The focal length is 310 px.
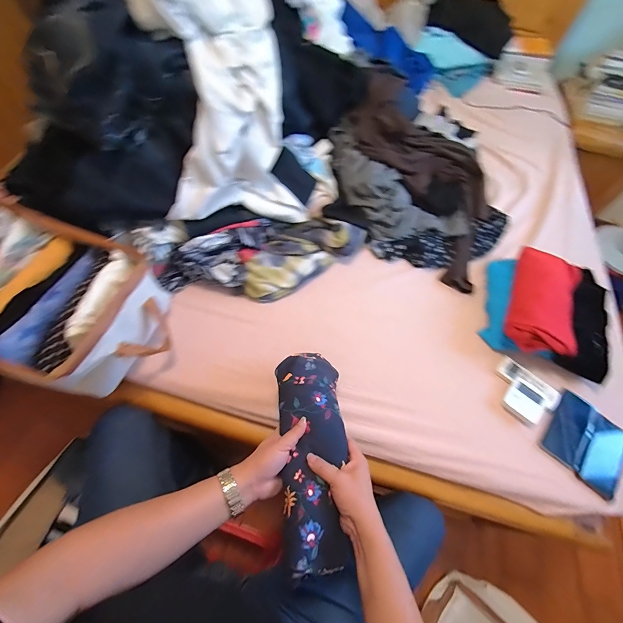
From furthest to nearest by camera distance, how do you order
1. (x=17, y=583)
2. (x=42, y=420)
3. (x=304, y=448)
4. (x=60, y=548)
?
(x=42, y=420) > (x=304, y=448) > (x=60, y=548) > (x=17, y=583)

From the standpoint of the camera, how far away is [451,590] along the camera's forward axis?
0.91 meters

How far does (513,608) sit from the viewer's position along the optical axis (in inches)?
34.03

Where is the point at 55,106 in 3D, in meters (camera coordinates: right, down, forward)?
(-0.471, -0.376, 0.568)

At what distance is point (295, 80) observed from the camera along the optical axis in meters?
0.83

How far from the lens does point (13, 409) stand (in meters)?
1.00

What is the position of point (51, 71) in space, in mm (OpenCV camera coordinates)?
(-464, -428, 553)

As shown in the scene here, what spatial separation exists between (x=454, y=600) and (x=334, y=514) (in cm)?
78.3

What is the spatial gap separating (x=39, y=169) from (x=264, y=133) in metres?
0.50

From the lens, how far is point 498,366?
0.72 meters

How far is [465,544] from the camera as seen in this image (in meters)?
0.98

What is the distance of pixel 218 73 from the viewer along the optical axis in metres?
0.61

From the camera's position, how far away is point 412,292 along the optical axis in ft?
2.82

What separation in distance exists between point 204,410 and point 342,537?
37.8cm

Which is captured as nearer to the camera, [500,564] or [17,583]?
[17,583]

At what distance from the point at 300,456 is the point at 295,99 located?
35.14 inches

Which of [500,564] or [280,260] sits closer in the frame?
[280,260]

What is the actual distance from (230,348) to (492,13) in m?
1.64

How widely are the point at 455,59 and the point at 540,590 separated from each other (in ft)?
6.39

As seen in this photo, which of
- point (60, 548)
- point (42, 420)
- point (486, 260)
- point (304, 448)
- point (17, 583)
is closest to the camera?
point (17, 583)

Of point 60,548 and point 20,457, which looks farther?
point 20,457

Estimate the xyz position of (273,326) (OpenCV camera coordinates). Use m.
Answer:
(-0.097, 0.037, 0.788)

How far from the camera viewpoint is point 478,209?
2.963ft
